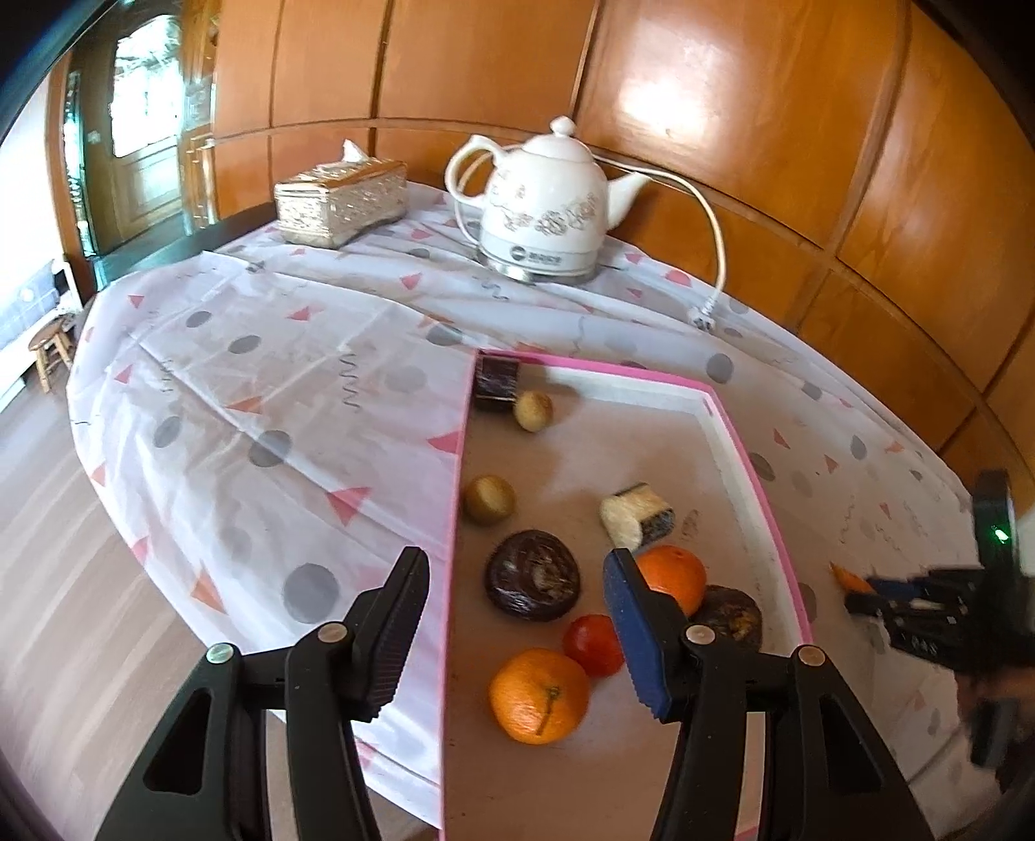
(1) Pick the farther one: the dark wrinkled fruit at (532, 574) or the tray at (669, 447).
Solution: It's the tray.
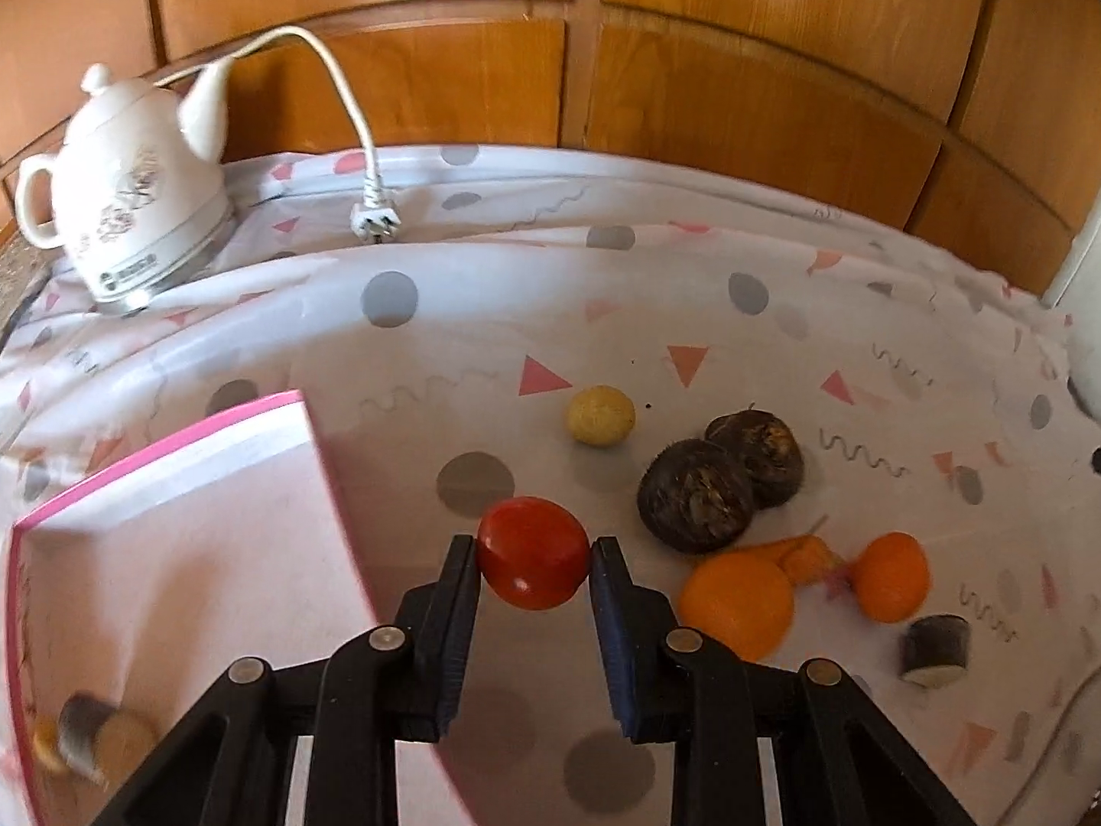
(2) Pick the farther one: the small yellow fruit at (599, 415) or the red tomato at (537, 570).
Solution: It's the small yellow fruit.
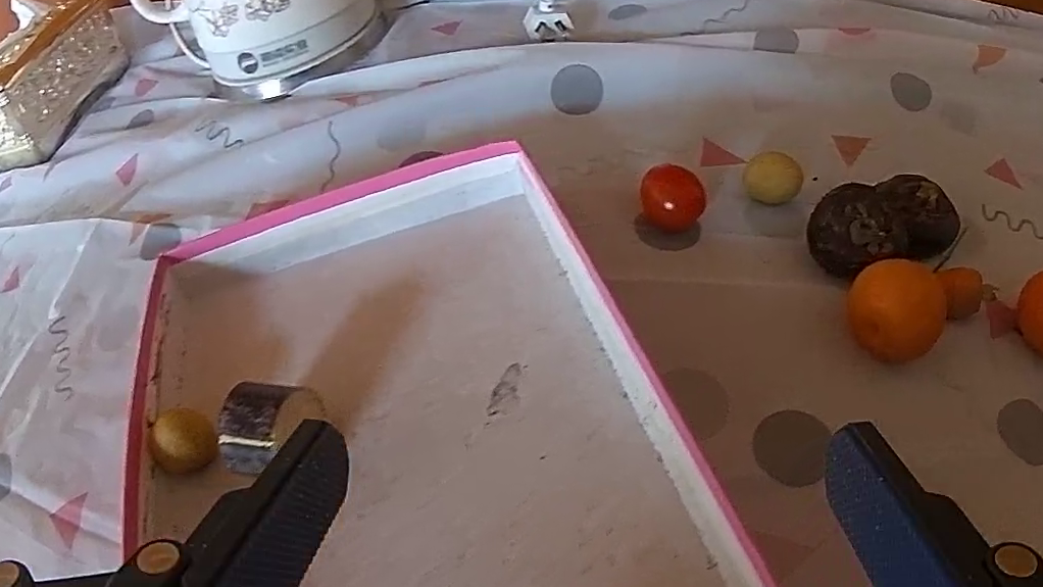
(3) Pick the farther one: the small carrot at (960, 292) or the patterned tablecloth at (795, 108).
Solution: It's the patterned tablecloth.
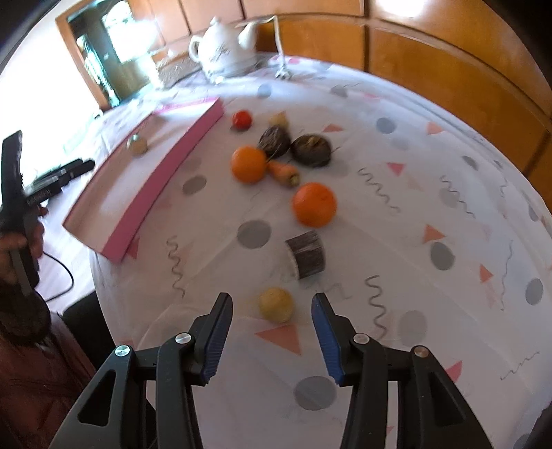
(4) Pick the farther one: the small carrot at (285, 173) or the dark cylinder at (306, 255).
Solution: It's the small carrot.
